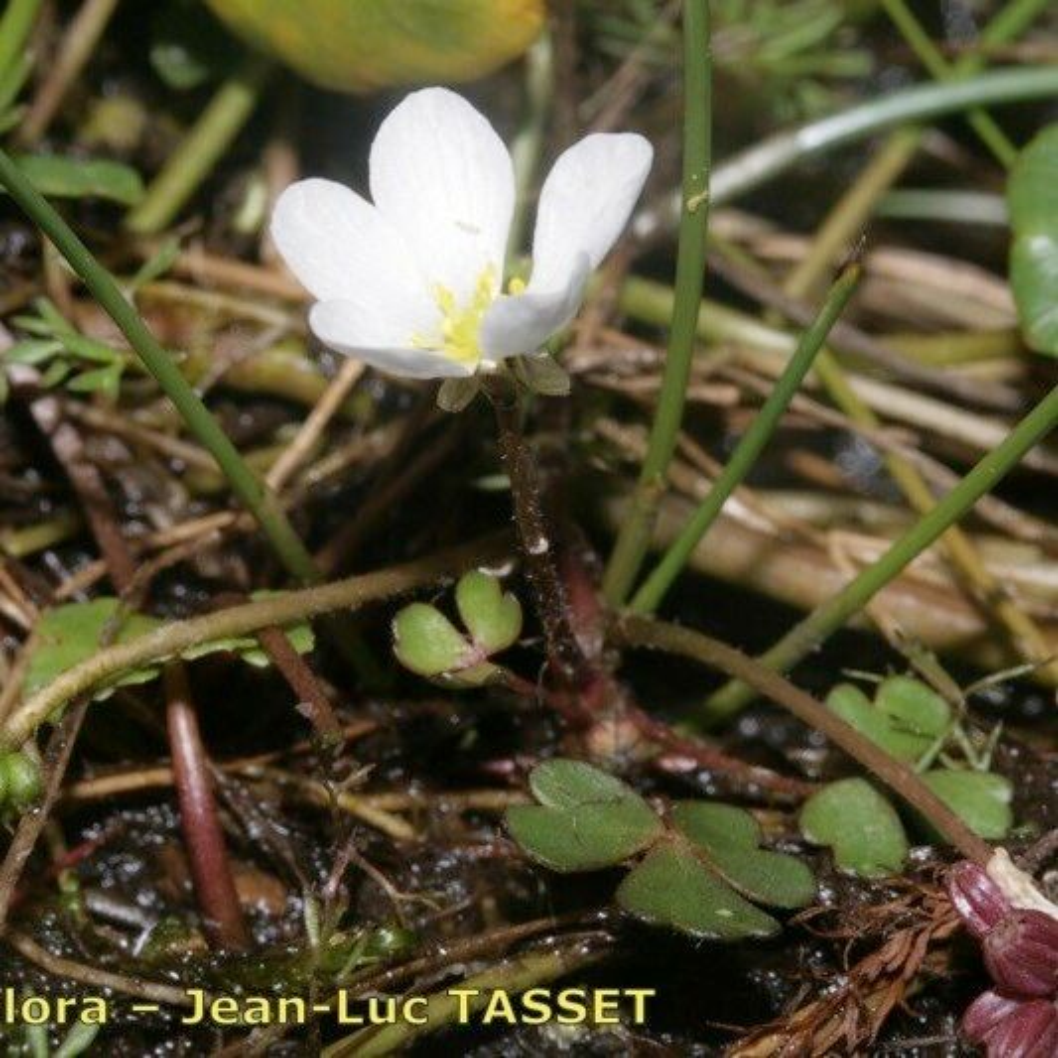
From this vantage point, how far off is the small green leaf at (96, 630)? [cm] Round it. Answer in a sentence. The distance between the lens and the small green leaf at (96, 630) is 9 centimetres.
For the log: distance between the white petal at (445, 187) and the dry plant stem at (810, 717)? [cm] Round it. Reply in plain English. Straight-line distance, the white petal at (445, 187) to the dry plant stem at (810, 717): 3 centimetres.
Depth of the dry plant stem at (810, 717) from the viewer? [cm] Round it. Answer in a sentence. The scene depth at the dry plant stem at (810, 717) is 9 centimetres.
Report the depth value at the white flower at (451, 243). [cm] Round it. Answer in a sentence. The white flower at (451, 243) lies at roughly 8 centimetres from the camera.
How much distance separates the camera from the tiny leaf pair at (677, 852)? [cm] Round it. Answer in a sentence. The tiny leaf pair at (677, 852) is at a depth of 8 centimetres.
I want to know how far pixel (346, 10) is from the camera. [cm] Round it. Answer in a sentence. In camera coordinates, pixel (346, 10) has a depth of 10 centimetres.
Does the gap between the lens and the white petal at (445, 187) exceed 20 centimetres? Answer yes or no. no
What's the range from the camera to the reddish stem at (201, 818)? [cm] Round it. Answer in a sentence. The range from the camera to the reddish stem at (201, 818) is 9 centimetres.
